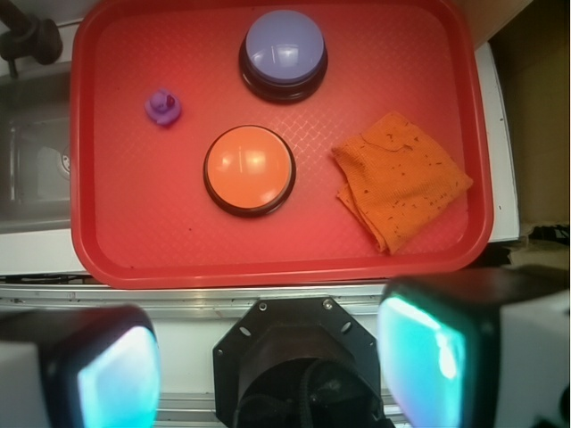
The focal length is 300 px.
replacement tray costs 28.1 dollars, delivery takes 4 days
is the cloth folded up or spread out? folded up
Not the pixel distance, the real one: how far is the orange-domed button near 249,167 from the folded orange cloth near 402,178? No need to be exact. Approximately 14 centimetres.
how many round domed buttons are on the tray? two buttons
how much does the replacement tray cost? 28.1 dollars
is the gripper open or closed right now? the gripper is open.
